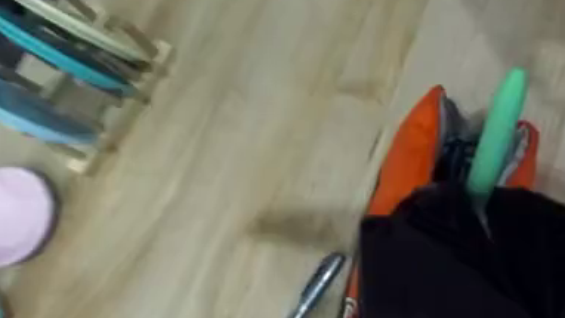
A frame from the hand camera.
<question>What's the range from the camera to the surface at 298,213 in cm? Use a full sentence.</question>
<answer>Along the camera's viewing axis, the surface at 298,213 is 42.2 cm out.</answer>
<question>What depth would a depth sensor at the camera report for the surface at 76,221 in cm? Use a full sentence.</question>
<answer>The surface at 76,221 lies at roughly 45.3 cm from the camera.</answer>
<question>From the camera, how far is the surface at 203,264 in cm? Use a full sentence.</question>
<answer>The surface at 203,264 sits 42.6 cm from the camera.</answer>
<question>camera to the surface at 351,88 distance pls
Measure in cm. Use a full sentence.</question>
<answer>The estimated depth of the surface at 351,88 from the camera is 43.9 cm.</answer>
